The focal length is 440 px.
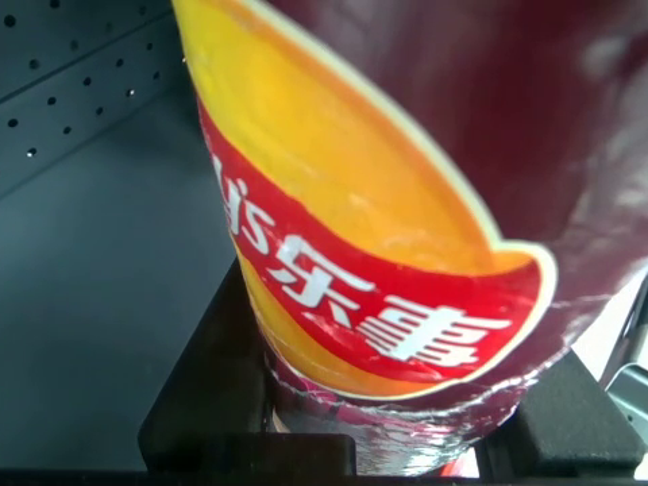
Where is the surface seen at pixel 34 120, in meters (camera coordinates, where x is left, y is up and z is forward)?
(0.166, 0.070, 0.254)

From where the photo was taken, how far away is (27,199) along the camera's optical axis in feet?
0.904

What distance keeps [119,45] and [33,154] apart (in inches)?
3.32

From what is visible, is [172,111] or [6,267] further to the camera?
[172,111]

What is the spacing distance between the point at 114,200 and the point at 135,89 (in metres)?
0.078

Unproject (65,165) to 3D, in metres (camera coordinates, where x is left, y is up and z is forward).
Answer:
(0.168, 0.051, 0.289)

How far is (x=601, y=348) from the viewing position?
17.22 inches

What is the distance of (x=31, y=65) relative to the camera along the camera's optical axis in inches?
9.36

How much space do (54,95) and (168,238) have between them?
10.3cm

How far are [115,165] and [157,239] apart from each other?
63 mm

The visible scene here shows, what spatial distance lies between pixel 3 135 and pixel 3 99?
0.070 ft

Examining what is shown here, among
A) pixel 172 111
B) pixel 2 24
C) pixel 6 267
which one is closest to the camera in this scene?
pixel 2 24

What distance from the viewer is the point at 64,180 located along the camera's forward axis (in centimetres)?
28.6

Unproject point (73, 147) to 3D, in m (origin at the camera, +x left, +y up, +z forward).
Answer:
(0.162, 0.062, 0.288)

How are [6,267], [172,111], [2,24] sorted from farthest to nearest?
[172,111], [6,267], [2,24]

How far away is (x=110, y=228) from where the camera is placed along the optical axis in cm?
28.3

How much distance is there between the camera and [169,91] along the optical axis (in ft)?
1.074

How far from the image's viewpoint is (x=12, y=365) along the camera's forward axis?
22.8 centimetres

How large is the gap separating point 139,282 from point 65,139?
0.343 feet

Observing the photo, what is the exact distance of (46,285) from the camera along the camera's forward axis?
0.258 m

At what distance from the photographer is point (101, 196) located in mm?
290
